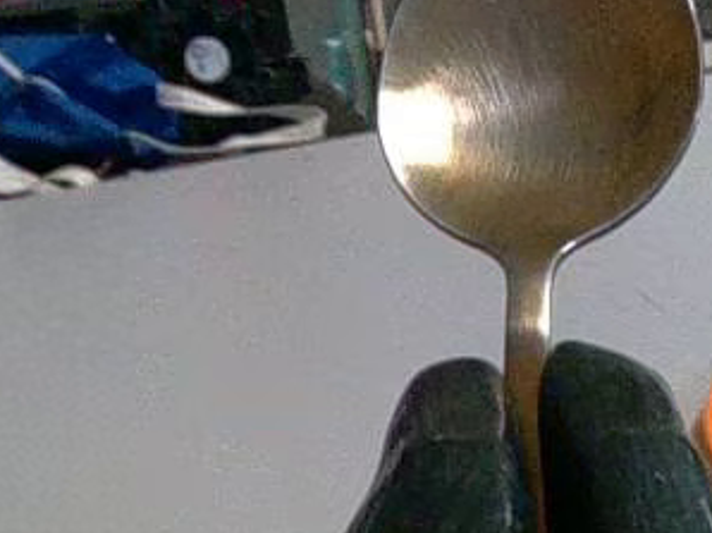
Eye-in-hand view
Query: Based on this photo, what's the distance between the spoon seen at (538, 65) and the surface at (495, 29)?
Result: My estimate is 0.008 metres.
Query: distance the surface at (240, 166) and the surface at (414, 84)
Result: approx 0.674 metres
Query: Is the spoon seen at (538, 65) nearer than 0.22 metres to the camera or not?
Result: Yes.
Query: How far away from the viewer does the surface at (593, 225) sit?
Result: Looks like 0.116 metres.
